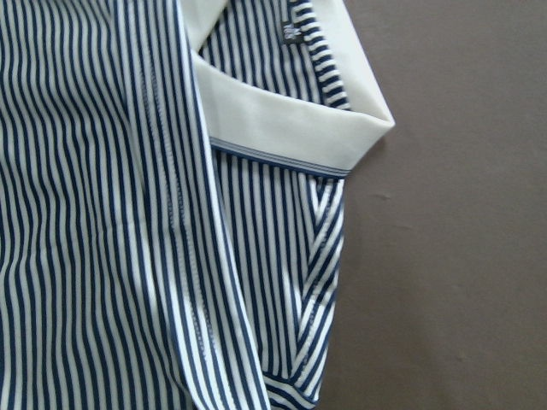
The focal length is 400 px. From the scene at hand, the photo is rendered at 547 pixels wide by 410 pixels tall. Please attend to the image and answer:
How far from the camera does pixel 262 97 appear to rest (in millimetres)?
225

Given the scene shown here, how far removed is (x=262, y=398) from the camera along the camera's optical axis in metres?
0.19

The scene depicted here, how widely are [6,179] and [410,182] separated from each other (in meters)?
0.24

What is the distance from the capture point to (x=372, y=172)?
223 mm

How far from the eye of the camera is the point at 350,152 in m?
0.21

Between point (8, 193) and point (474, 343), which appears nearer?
point (474, 343)

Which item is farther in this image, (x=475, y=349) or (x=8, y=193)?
(x=8, y=193)

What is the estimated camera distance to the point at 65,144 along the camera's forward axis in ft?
0.77

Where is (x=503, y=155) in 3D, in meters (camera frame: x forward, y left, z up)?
(0.219, -0.127, 0.027)

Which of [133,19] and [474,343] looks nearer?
[474,343]

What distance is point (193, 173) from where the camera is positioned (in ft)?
0.70

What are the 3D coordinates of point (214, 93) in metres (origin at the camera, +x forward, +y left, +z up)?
(0.227, 0.035, 0.063)

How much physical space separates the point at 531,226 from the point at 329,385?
13.6cm

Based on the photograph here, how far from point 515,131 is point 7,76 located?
30.4 centimetres

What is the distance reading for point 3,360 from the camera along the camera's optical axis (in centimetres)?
21.8

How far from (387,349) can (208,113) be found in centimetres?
16.2

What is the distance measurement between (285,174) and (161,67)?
0.09 metres

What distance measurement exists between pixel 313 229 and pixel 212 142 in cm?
7.6

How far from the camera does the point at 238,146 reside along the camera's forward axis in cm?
22.3

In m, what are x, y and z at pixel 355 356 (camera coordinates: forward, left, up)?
(0.207, -0.042, -0.080)

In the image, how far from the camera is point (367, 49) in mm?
236
